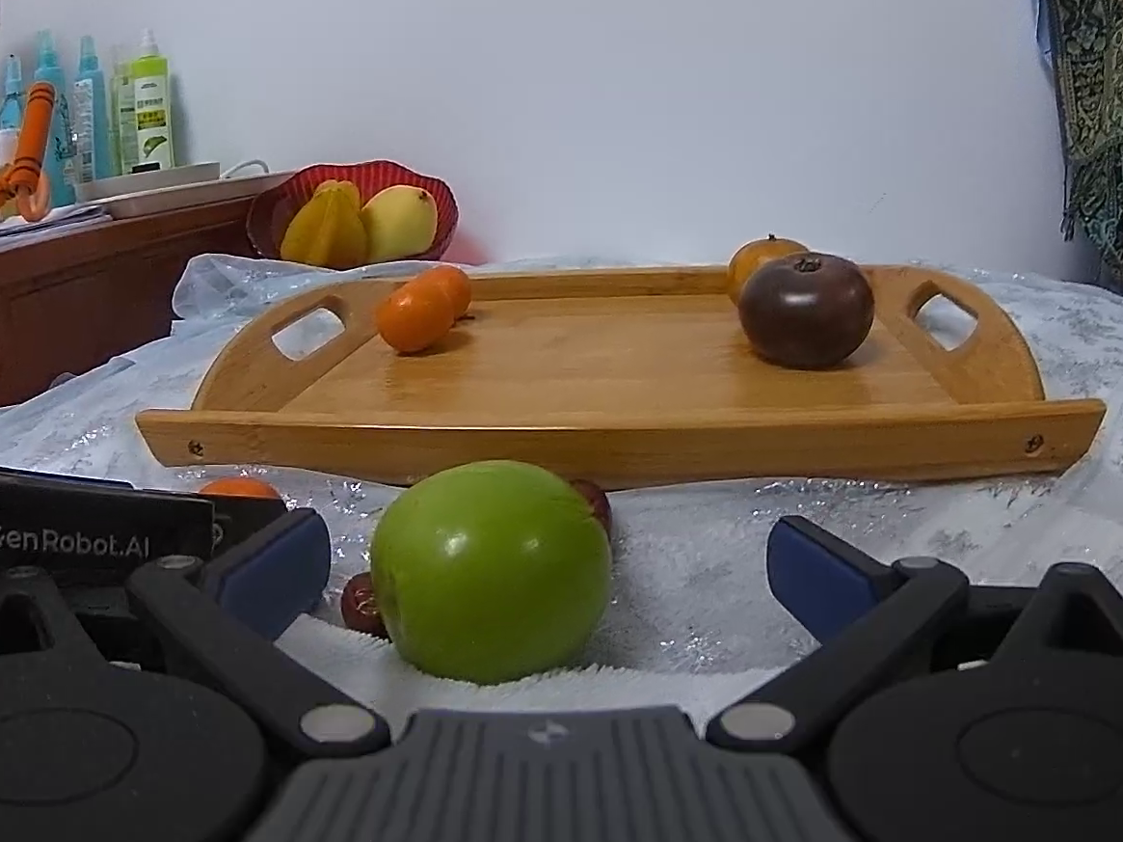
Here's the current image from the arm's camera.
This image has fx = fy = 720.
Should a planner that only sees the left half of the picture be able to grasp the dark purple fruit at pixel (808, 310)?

no

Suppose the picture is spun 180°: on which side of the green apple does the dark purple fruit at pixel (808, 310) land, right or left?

left

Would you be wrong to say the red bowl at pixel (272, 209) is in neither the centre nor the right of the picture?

no

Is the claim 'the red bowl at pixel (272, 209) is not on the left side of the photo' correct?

no

